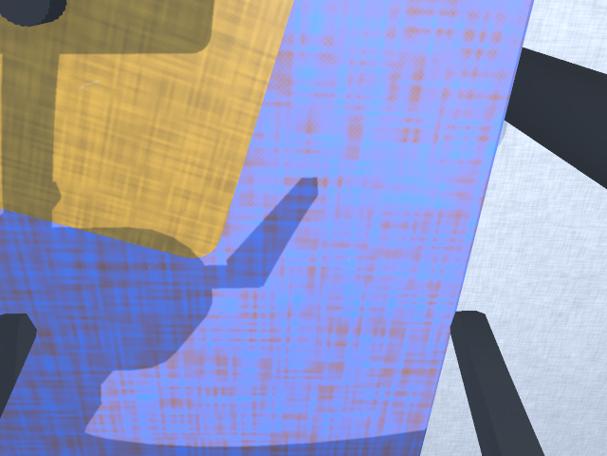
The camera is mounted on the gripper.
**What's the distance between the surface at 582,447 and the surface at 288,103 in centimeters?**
My estimate is 145.3 cm.

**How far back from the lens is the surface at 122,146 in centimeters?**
Approximately 18.8 cm.

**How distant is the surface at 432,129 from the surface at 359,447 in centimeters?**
roughly 18.7 cm

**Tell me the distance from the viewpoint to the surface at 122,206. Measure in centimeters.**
Close to 19.9 cm.

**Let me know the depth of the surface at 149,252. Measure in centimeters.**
Its depth is about 21.2 cm.

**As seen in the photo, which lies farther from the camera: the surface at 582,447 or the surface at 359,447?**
My answer is the surface at 582,447.

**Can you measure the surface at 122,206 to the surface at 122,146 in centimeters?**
About 2.6 cm, straight-line.

